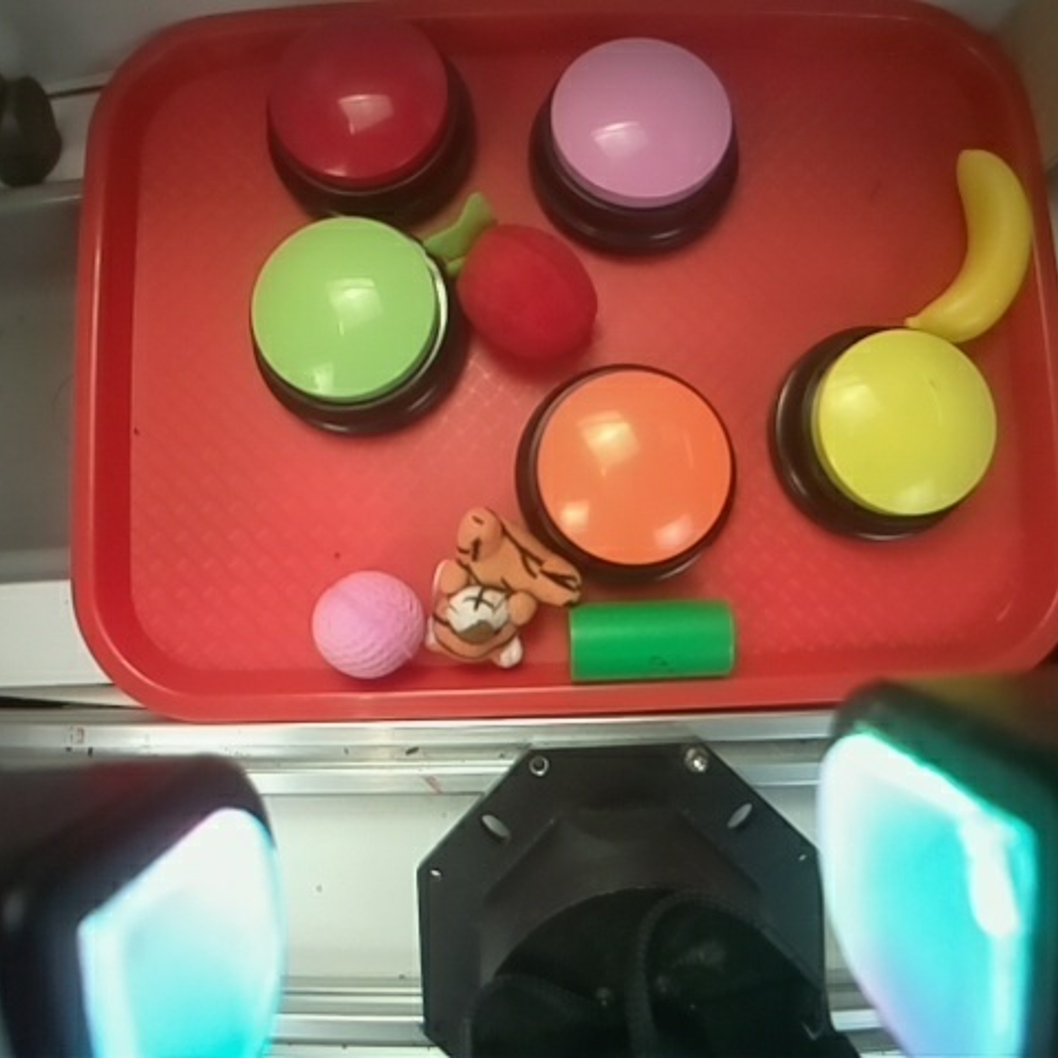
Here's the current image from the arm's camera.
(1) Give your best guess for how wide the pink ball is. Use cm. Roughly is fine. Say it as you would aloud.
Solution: four centimetres
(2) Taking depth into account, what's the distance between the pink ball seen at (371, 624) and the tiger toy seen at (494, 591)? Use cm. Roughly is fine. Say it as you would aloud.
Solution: five centimetres
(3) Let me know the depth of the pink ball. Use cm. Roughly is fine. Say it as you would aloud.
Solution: twenty-six centimetres
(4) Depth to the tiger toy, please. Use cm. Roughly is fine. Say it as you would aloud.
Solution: twenty-seven centimetres
